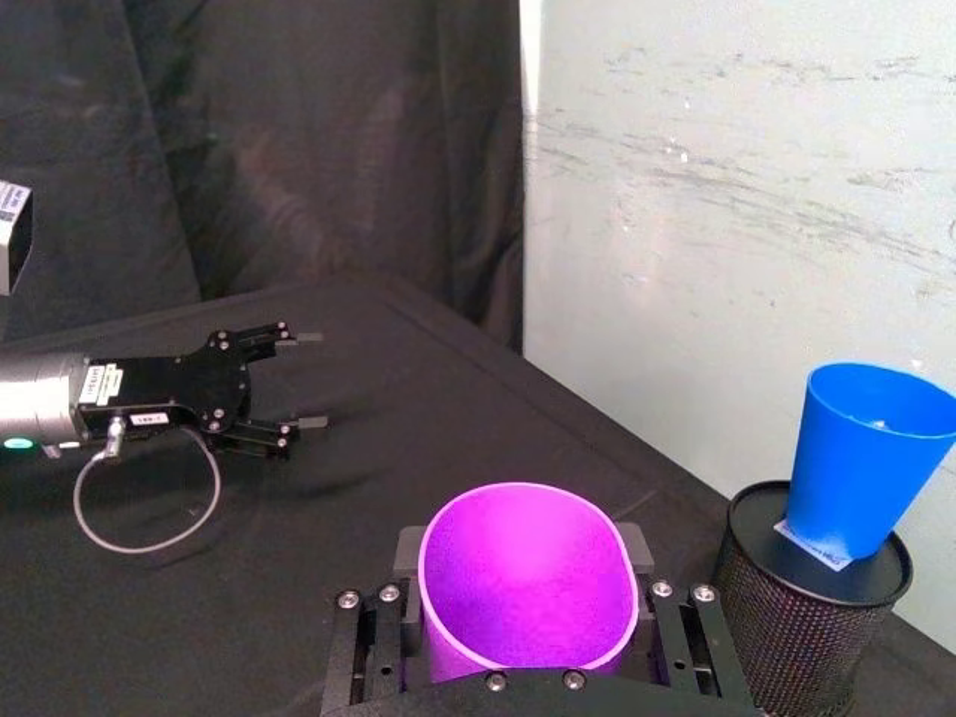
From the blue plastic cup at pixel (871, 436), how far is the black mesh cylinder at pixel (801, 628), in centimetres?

about 9.8 cm

